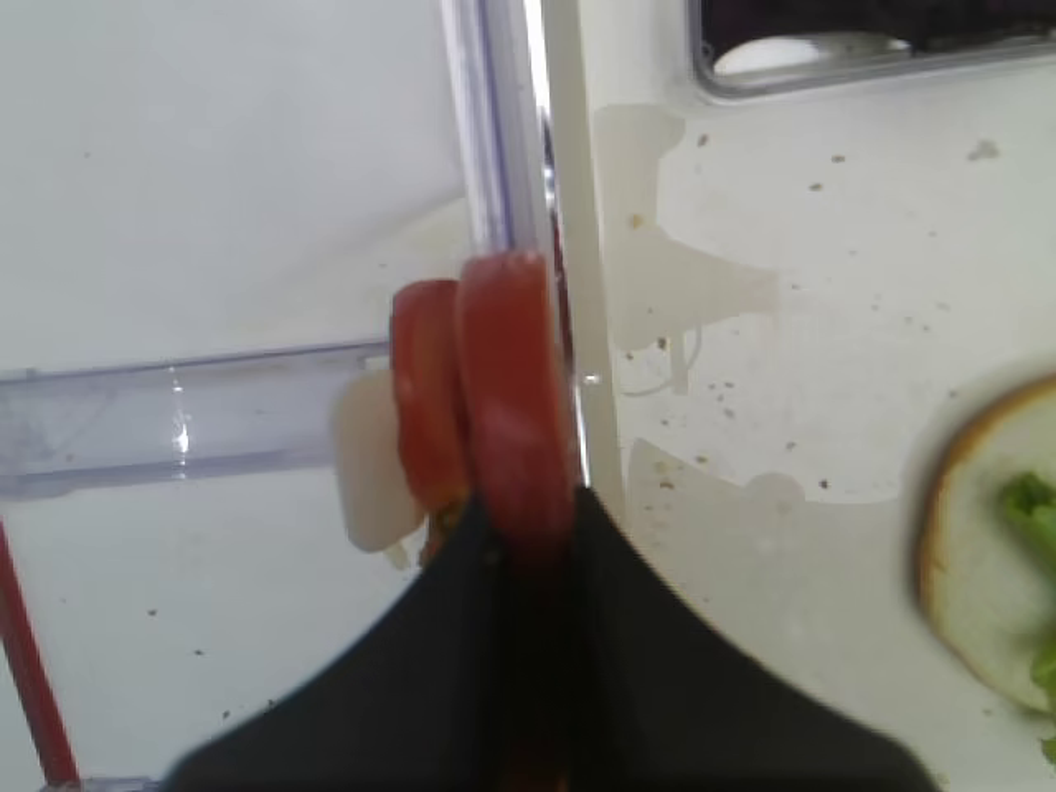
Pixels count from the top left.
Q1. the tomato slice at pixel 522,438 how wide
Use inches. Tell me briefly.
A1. Measured across, the tomato slice at pixel 522,438 comes to 0.5 inches.

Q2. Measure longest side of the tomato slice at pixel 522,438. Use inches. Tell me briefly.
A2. Measured end to end, the tomato slice at pixel 522,438 is approximately 1.7 inches.

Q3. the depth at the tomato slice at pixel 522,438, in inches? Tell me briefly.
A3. Looking through the camera, the tomato slice at pixel 522,438 is about 4.1 inches away.

